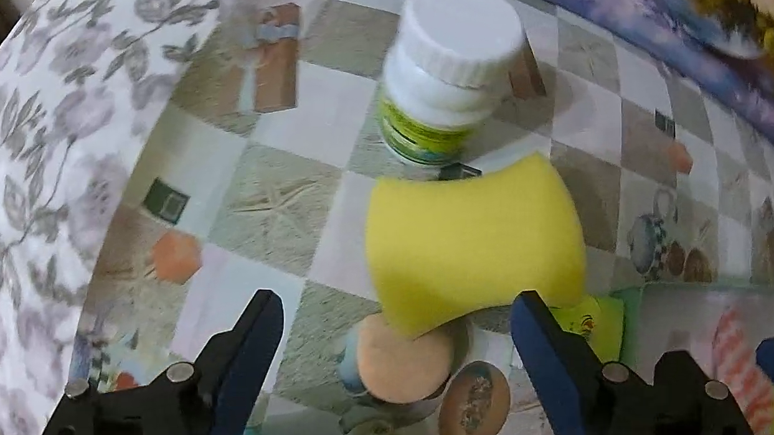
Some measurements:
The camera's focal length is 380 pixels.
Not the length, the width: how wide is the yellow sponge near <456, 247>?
~5.8 cm
